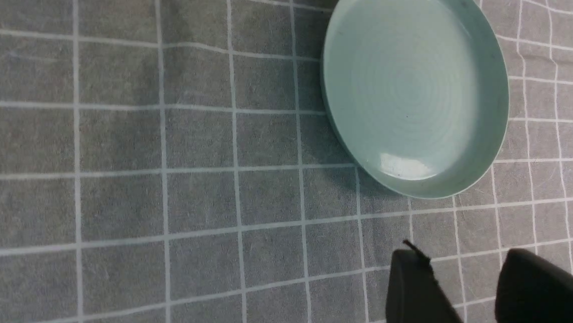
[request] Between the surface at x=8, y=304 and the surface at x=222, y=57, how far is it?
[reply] 19.3 cm.
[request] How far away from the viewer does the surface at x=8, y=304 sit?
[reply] 23.9 cm.
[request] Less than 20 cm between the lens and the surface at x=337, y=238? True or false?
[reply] False.
